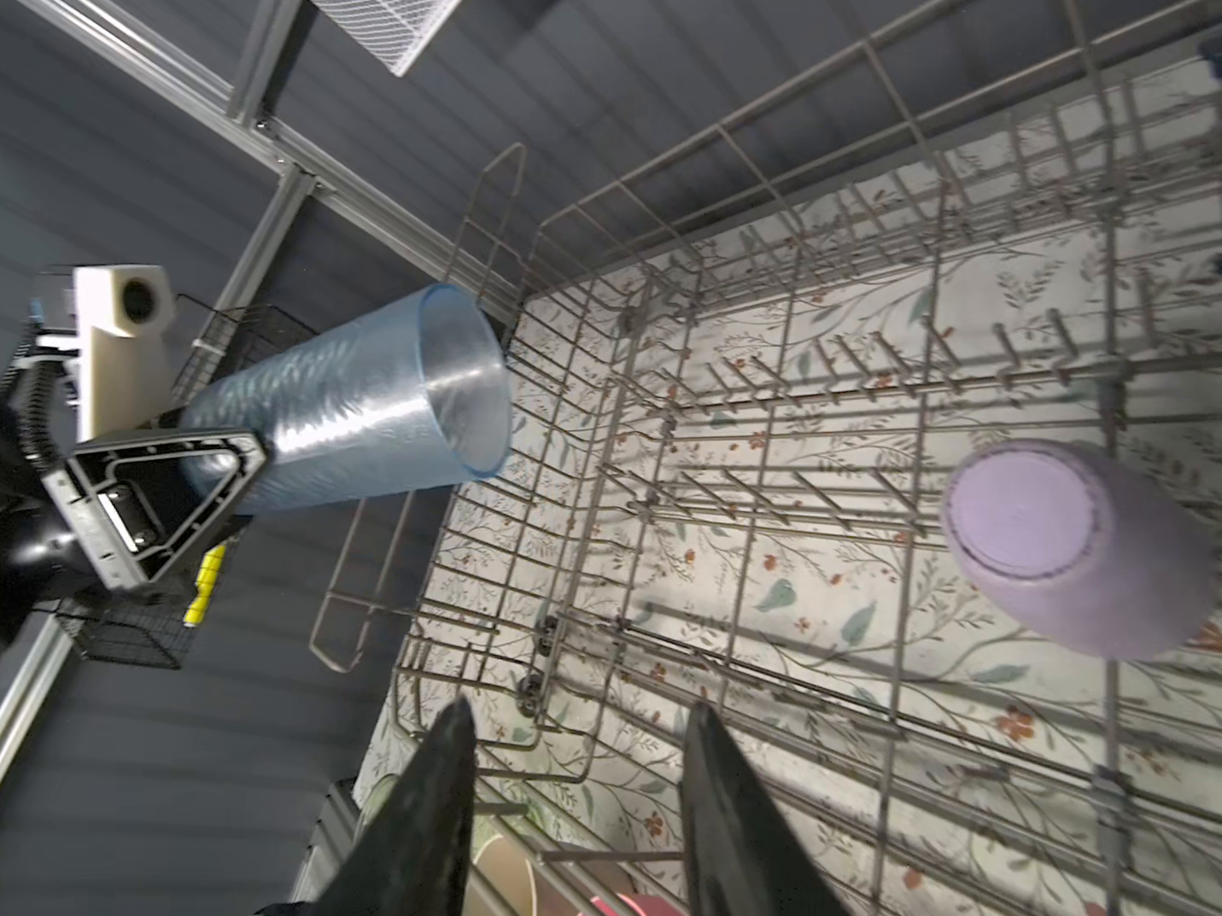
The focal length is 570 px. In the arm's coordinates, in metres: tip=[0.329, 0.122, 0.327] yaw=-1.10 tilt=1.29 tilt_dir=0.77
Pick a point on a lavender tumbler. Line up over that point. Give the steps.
Lavender tumbler: pixel (1082, 550)
Spot straight below the gripper: (1074, 862)
Gap right in the image ≈ 0.066 m
Gap up in the image ≈ 0.066 m
Image right, in the arm's axes = (cos(yaw), sin(yaw)) = (cos(-1.10), sin(-1.10)) = (0.454, -0.891)
Image up, in the arm's axes = (-sin(yaw), cos(yaw)) = (0.891, 0.454)
Move = gap right × image right + gap up × image up = 0.066 × (0.454, -0.891) + 0.066 × (0.891, 0.454) = (0.089, -0.029) m
New position = tip + move = (0.329, 0.122) + (0.089, -0.029) = (0.418, 0.093) m
Distance to move = √(0.089² + (-0.029)²) = 0.094 m
Already lined up (within 0.02 m)? 0.094 ≥ 0.02, so no
